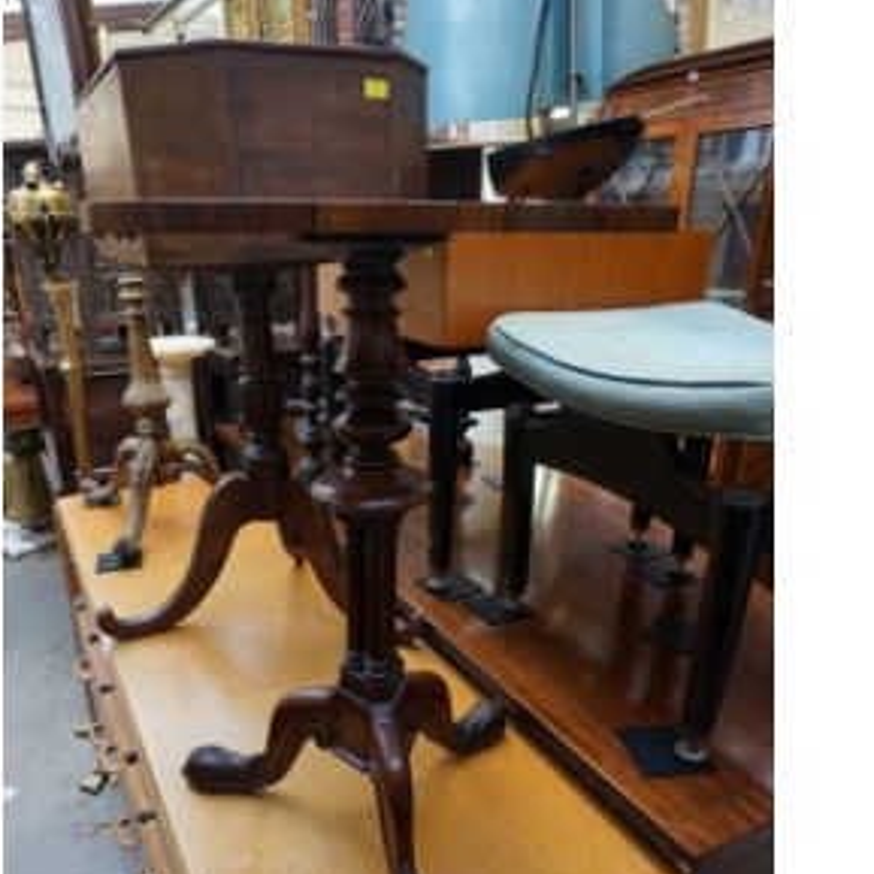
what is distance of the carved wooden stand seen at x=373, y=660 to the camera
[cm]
88.6 cm
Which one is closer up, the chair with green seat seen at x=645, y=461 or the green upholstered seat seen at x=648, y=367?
the green upholstered seat
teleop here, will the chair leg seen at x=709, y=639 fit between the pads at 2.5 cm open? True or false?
false
